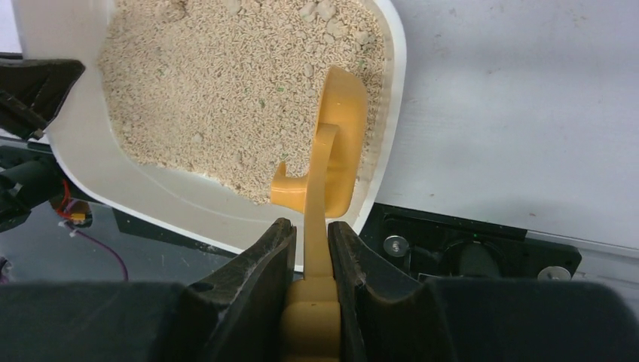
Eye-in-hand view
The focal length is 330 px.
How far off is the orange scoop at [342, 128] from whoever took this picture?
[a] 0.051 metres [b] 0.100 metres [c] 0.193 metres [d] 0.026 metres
[c]
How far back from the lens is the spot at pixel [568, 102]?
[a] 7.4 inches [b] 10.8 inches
[b]
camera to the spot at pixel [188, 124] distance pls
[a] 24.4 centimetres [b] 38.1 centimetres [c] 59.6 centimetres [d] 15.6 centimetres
[b]
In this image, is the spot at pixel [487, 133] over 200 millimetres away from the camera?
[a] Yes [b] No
[a]
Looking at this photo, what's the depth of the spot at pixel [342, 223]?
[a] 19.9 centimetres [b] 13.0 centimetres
[b]
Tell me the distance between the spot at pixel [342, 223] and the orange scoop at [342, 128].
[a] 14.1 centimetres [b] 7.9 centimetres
[b]
